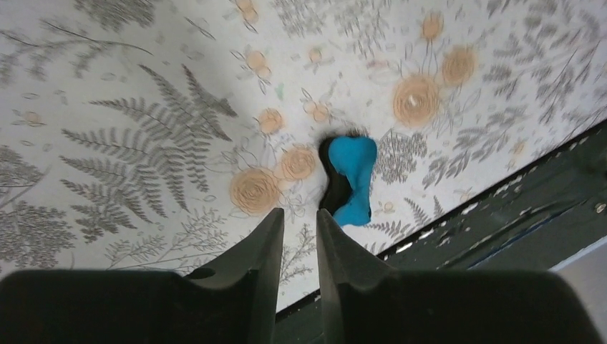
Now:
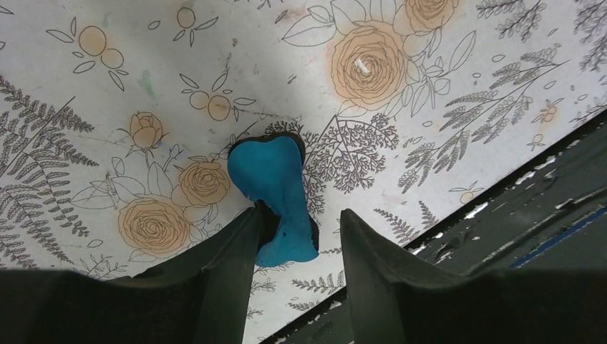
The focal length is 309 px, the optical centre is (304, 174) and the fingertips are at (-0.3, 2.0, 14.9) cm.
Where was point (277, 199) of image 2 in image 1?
[352, 178]
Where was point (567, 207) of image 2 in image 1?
[527, 214]
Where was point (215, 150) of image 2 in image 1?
[310, 141]
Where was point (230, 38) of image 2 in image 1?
[338, 72]
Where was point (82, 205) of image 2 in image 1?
[211, 168]
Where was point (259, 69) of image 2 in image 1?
[351, 93]
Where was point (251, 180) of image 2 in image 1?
[339, 162]
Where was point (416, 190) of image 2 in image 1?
[433, 188]
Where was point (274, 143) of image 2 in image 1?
[358, 139]
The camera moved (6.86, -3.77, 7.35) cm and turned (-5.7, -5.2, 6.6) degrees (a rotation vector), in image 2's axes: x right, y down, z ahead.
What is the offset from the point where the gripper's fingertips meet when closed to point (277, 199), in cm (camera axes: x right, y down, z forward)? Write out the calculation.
Match in image 1: (352, 178)
Lens distortion: small
With the camera's turn undone = (352, 178) rotated by (5.7, 5.2, -6.6) degrees = (380, 140)
Disparity in x = 380 - 277 = 103 px
Pixels from centre = 380 - 304 = 76 px
Depth = (focal length * move right - pixels from centre * move ahead) / disparity = (309 * 6.86 - 76 * 7.35) / 103 = (2119.74 - 558.6) / 103 = 1561.14 / 103 = 15.2 cm
Right of the camera = (x - centre x) * depth / focal length = (277 - 304) * 15.2 / 309 = -1.3 cm
Down from the camera = (y - centre y) * depth / focal length = (199 - 174) * 15.2 / 309 = 1.2 cm
Offset = (right, down, depth) - fingertips = (-1.3, 1.2, 15.2) - (-0.3, 2.0, 14.9) = (-1.0, -0.8, 0.3) cm
Between the fingers? maybe
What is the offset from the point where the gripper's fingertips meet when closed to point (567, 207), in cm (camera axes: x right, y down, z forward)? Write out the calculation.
Match in image 1: (527, 214)
Lens distortion: small
With the camera's turn undone = (527, 214) rotated by (5.7, 5.2, -6.6) degrees = (573, 156)
Disparity in y = 156 - 207 = -51 px
Pixels from centre = 156 - 174 = -18 px
Depth = (focal length * move down - pixels from centre * move ahead) / disparity = (309 * (-3.77) - (-18) * 7.35) / (-51) = (-1164.93 - (-132.3)) / (-51) = -1032.63 / (-51) = 20.2 cm
Right of the camera ≈ 17.5 cm
Down from the camera ≈ 2.2 cm
Offset = (right, down, depth) - fingertips = (17.5, 2.2, 20.2) - (-0.3, 2.0, 14.9) = (17.8, 0.2, 5.3) cm
Between the fingers? no
